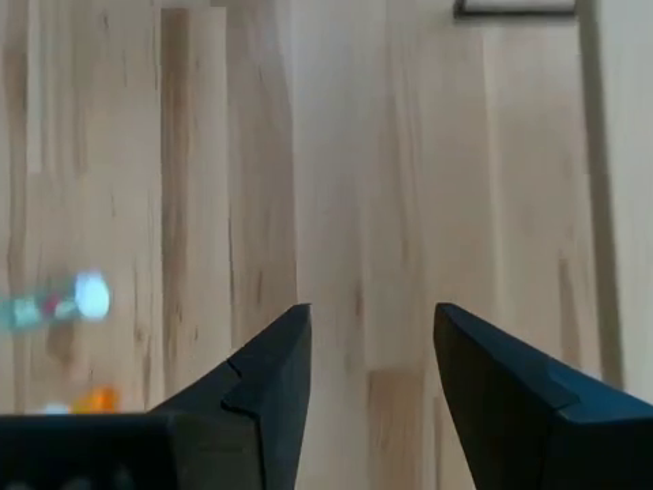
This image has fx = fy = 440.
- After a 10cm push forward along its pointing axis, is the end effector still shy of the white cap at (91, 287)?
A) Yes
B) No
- A
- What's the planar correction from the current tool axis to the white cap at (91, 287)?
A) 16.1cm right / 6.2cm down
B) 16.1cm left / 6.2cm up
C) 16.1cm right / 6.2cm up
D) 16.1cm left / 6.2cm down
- D
